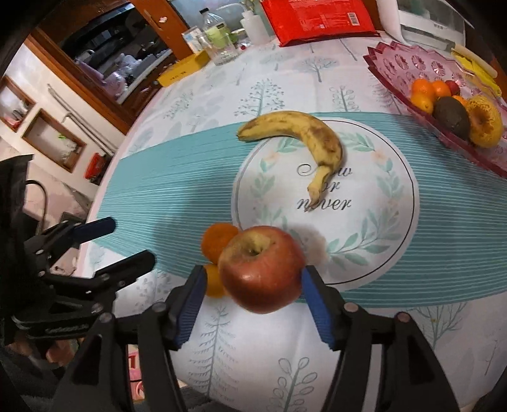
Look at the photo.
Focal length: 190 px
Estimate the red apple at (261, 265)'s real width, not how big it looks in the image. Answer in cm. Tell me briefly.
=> The red apple at (261, 265) is approximately 5.8 cm in width.
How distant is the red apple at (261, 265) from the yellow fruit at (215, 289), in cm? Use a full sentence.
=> The actual distance between the yellow fruit at (215, 289) and the red apple at (261, 265) is close to 6.5 cm.
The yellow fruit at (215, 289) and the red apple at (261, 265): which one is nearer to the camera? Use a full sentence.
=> Measured from the camera, the closer of the yellow fruit at (215, 289) and the red apple at (261, 265) is the red apple.
